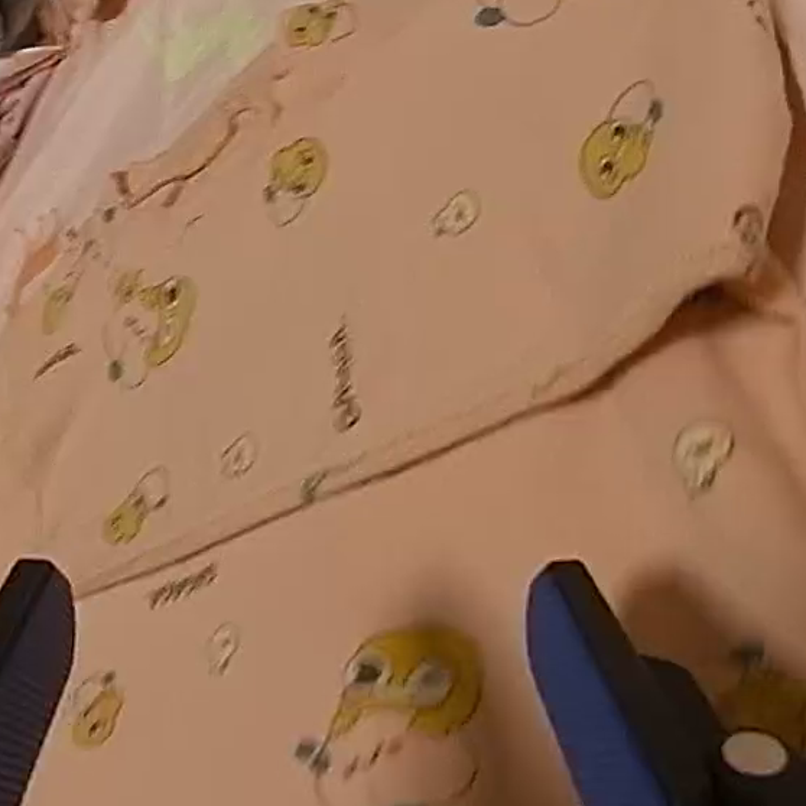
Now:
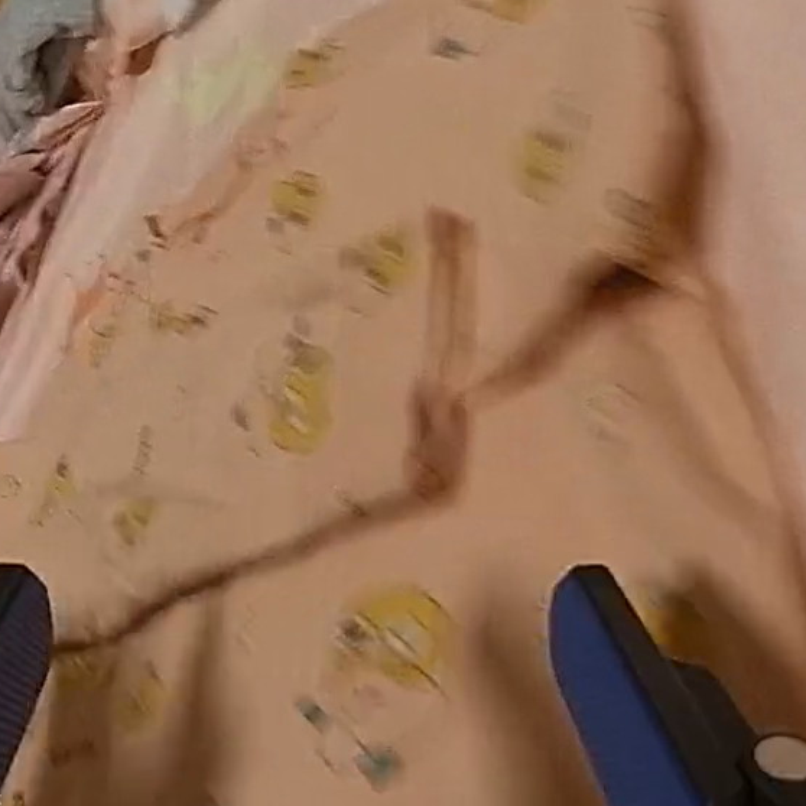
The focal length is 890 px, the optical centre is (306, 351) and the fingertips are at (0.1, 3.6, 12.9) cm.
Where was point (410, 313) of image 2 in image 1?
[434, 305]
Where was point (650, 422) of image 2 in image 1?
[753, 465]
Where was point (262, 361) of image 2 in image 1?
[248, 343]
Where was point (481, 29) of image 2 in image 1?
out of view
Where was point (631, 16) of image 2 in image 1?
[729, 6]
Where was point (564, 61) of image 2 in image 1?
[629, 41]
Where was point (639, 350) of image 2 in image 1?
[726, 378]
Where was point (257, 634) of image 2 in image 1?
[235, 653]
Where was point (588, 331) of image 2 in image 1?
[664, 352]
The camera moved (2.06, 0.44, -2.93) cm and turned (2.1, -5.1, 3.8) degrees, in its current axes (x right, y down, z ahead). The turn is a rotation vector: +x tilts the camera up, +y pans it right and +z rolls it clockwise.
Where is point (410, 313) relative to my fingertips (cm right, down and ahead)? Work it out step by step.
In image 1: (434, 305)
Lens distortion: small
Corrected for the turn = (434, 305) rotated by (-2.1, 5.1, -3.8) degrees = (514, 326)
Shift in x = 514 - 410 = 104 px
Pixels from centre = 514 - 306 = 208 px
Depth = (focal length × move right - pixels from centre × move ahead) / shift = (890 × 2.06 - 208 × (-2.93)) / 104 = (1833.4 - (-609.44)) / 104 = 2442.84 / 104 = 23.5 cm
Right of the camera = (x - centre x) × depth / focal length = (410 - 306) × 23.5 / 890 = 2.7 cm
Down from the camera = (y - centre y) × depth / focal length = (313 - 351) × 23.5 / 890 = -1.0 cm
From the fingertips = (right, down, depth) - fingertips = (2.7, -1.0, 23.5) - (0.1, 3.6, 12.9) = (2.6, -4.6, 10.6) cm
Would closing now pinch that exact spot? no
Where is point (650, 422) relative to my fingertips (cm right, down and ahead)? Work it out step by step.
In image 1: (753, 465)
Lens distortion: too large to triangulate
Estimated depth ≈ 15.1 cm
Right of the camera ≈ 6.2 cm
Down from the camera ≈ 1.3 cm
From the fingertips = (right, down, depth) - fingertips = (6.2, 1.3, 15.1) - (0.1, 3.6, 12.9) = (6.1, -2.3, 2.2) cm
Would closing now pinch that exact spot? no
